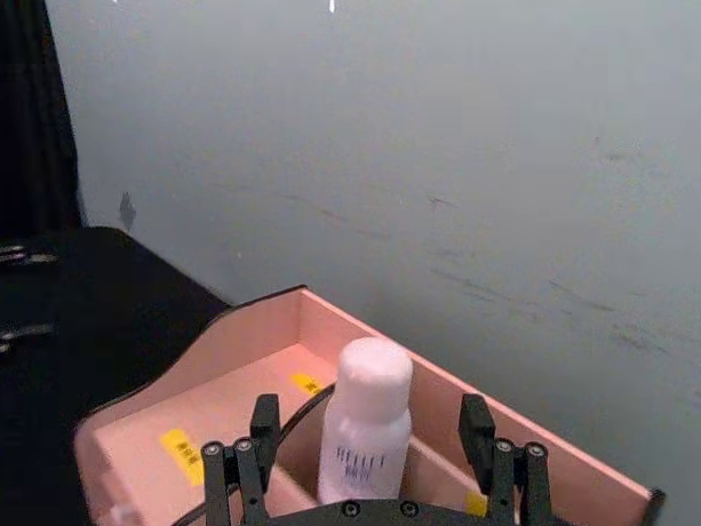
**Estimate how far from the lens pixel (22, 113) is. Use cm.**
Roughly 81.1 cm from the viewpoint.

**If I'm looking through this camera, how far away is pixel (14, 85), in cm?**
Its depth is about 79.6 cm.

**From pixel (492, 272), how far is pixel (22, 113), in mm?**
Best guess: 890 mm.

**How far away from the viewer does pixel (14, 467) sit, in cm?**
35.5 cm, roughly.

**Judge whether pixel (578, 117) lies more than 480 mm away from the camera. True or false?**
false

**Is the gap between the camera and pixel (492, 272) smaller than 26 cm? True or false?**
false

